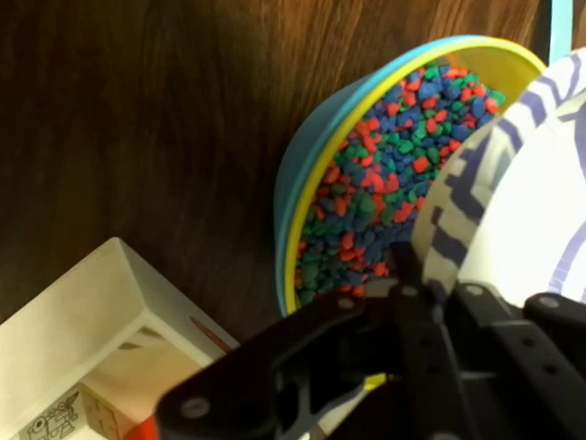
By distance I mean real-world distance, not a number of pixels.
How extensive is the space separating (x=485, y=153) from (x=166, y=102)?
134mm

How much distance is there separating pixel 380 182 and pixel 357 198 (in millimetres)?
14

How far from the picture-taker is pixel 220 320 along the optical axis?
26.4 centimetres

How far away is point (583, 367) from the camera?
0.345 feet

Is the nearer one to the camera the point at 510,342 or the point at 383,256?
the point at 510,342

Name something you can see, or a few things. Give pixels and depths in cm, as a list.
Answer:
- yellow bowl (504, 67): 20.0 cm

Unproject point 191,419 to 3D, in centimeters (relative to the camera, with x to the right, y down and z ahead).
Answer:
(-1.8, 3.6, 8.3)

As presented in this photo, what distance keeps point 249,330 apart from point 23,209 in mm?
139

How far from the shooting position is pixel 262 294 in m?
0.271

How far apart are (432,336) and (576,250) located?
154 millimetres

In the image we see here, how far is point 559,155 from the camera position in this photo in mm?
189

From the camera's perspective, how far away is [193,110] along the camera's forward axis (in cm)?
20.7

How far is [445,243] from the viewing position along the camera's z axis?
0.440 feet

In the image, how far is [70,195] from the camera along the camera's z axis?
19.7cm

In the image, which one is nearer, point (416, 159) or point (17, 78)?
point (17, 78)

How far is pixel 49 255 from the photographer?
20.3 cm

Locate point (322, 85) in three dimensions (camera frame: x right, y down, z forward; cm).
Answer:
(1.6, -6.9, 23.2)

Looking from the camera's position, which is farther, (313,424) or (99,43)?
(99,43)
